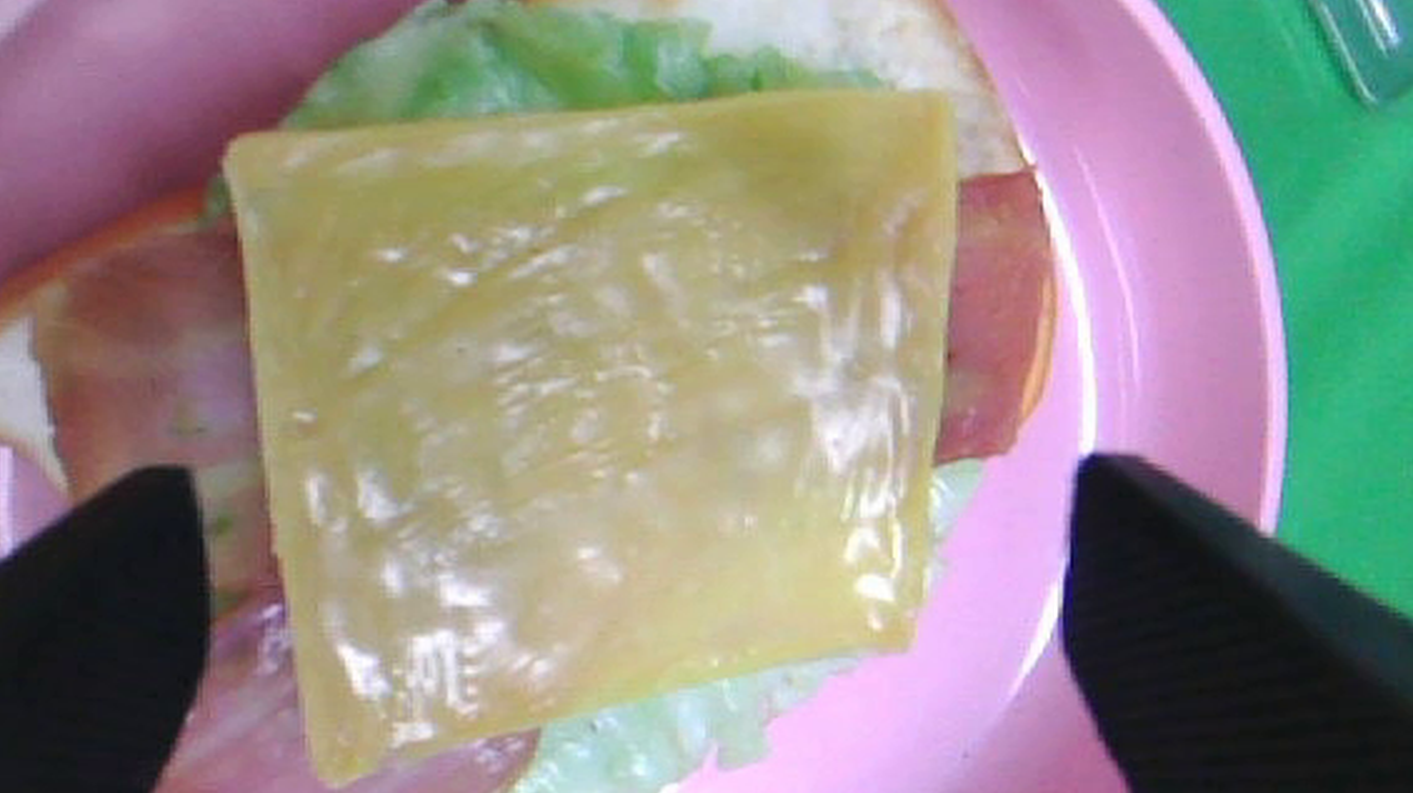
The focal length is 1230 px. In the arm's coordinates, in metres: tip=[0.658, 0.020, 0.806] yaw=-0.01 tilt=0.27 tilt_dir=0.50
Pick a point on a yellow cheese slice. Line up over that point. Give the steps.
Yellow cheese slice: at (601, 366)
Going straight down, the gripper lands at: (556, 405)
Gap right in the image ≈ 0.005 m
Gap up in the image ≈ 0.005 m
Image right, in the arm's axes = (cos(yaw), sin(yaw)) = (cos(-0.01), sin(-0.01)) = (1.000, -0.010)
Image up, in the arm's axes = (-sin(yaw), cos(yaw)) = (0.010, 1.000)
Move = gap right × image right + gap up × image up = 0.005 × (1.000, -0.010) + 0.005 × (0.010, 1.000) = (0.005, 0.005) m
Target = tip + move = (0.658, 0.020) + (0.005, 0.005) = (0.663, 0.025) m
Length of the move = √(0.005² + 0.005²) = 0.007 m
Lined up already (within 0.02 m)? 0.007 < 0.02, so yes
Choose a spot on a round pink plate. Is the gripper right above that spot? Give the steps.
Round pink plate: at (183, 13)
Going straight down, the gripper lands at: (556, 405)
Gap right in the image ≈ -0.043 m
Gap up in the image ≈ 0.048 m
Image right, in the arm's axes = (cos(yaw), sin(yaw)) = (cos(-0.01), sin(-0.01)) = (1.000, -0.010)
Image up, in the arm's axes = (-sin(yaw), cos(yaw)) = (0.010, 1.000)
Move = gap right × image right + gap up × image up = -0.043 × (1.000, -0.010) + 0.048 × (0.010, 1.000) = (-0.043, 0.048) m
Target = tip + move = (0.658, 0.020) + (-0.043, 0.048) = (0.615, 0.068) m
Length of the move = √((-0.043)² + 0.048²) = 0.064 m
Lined up (within 0.02 m)? 0.064 ≥ 0.02, so no
